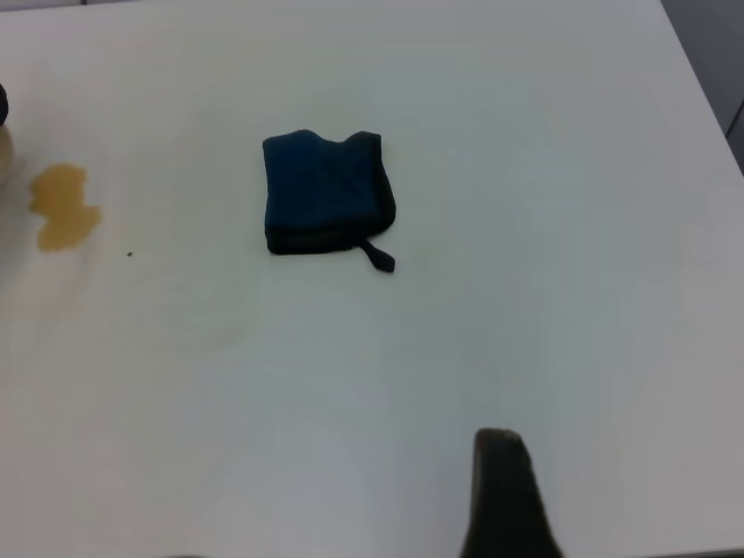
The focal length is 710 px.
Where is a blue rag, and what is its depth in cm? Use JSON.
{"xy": [326, 192], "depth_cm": 59.7}
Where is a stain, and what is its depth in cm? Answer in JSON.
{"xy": [64, 208], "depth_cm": 61.7}
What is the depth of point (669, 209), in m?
0.594
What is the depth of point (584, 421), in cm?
49.5
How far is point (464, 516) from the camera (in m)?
0.463
